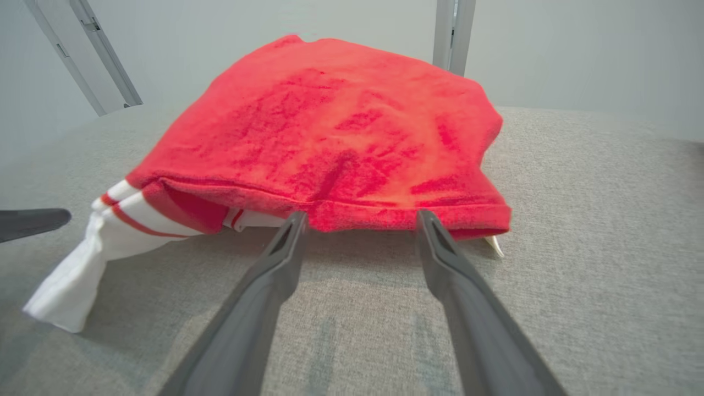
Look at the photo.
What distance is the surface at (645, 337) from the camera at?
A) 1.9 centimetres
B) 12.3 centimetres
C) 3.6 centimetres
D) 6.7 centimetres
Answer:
B
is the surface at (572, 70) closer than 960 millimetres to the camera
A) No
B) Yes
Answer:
B
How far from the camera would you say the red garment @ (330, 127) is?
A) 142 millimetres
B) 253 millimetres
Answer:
A
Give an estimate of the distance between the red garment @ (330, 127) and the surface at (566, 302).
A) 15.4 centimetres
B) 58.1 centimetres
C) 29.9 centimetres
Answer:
A
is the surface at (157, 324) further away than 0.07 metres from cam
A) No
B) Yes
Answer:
B
